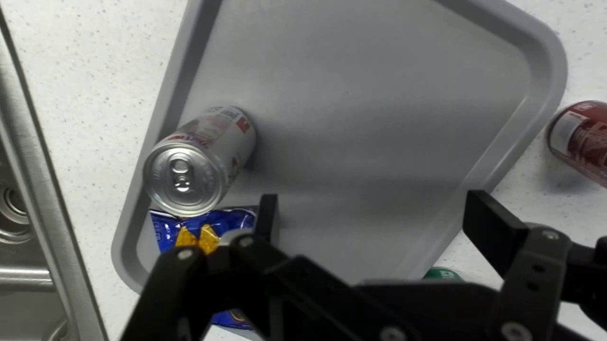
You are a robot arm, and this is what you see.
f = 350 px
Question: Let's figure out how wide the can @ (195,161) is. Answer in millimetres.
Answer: 52

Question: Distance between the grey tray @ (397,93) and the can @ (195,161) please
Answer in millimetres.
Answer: 181

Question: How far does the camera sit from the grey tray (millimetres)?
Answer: 302

